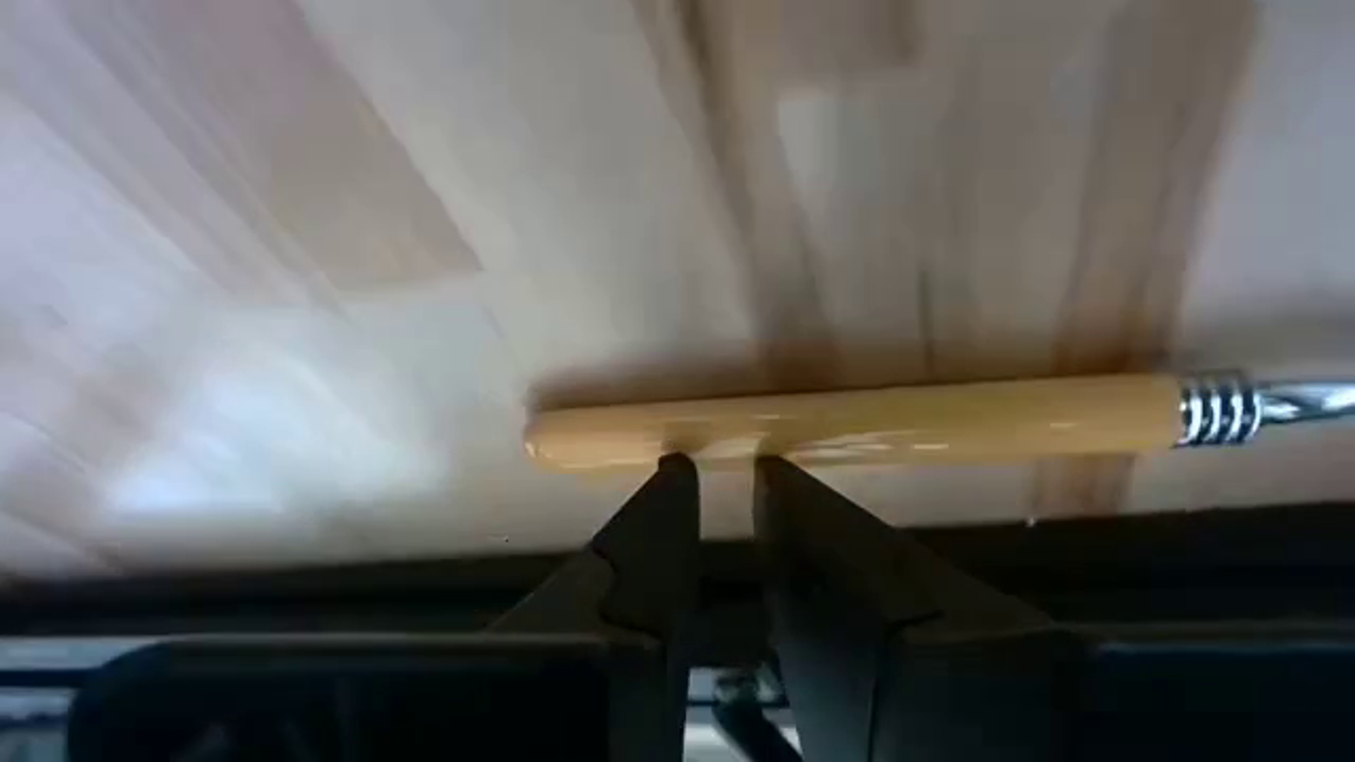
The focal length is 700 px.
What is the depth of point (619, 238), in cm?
8.8
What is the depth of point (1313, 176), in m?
0.07
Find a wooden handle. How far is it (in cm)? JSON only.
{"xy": [1108, 413], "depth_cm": 9.0}
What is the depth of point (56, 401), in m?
0.14
